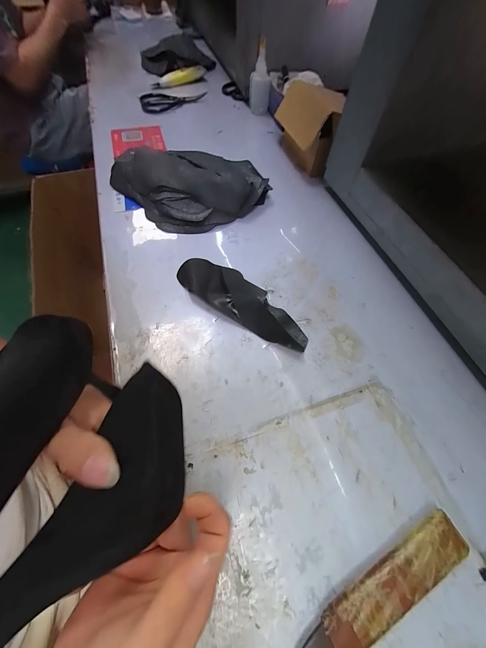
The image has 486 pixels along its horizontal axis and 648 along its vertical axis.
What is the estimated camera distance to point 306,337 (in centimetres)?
36.1

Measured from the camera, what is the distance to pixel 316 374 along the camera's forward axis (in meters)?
0.34

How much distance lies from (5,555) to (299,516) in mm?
241

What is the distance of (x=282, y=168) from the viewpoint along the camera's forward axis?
603 millimetres

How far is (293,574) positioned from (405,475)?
159mm

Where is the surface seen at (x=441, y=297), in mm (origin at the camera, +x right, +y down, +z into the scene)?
(278, -38, 344)

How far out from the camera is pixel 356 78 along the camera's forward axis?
370 millimetres

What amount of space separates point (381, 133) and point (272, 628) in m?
0.60

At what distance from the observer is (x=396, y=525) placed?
0.26 metres

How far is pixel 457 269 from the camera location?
1.057ft

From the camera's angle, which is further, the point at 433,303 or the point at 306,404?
the point at 433,303

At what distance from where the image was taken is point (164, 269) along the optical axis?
1.351 feet

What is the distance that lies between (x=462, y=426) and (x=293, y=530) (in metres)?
0.25

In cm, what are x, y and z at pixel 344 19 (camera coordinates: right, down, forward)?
(23.2, -69.5, 56.1)

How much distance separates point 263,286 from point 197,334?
132mm

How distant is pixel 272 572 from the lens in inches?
9.34

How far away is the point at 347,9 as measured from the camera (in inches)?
21.51

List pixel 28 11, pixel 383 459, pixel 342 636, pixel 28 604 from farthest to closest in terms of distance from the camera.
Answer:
pixel 28 11 > pixel 383 459 > pixel 342 636 > pixel 28 604

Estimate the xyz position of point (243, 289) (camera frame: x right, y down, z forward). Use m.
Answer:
(0.001, -0.053, 0.384)

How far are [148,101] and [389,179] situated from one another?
2.518ft

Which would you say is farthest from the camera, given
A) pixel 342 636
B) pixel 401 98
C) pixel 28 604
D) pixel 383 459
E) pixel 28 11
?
pixel 28 11

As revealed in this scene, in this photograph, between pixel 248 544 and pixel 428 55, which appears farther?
pixel 428 55

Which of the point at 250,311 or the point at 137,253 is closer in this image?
the point at 250,311
